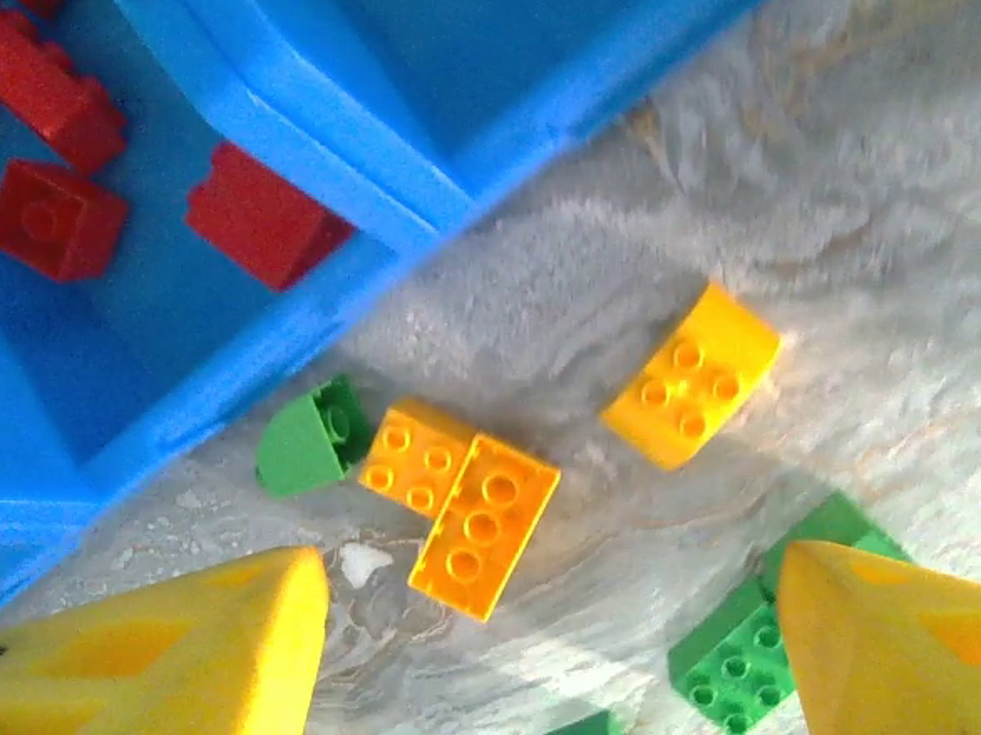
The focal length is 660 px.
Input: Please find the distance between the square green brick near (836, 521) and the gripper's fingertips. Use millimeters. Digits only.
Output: 164
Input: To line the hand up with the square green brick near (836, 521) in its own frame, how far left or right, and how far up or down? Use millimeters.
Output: 97 right, 81 down
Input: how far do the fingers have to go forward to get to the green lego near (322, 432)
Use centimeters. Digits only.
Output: 11.5
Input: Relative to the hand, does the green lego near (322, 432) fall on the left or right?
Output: left
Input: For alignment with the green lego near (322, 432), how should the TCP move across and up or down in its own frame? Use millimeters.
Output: 76 left, 53 down
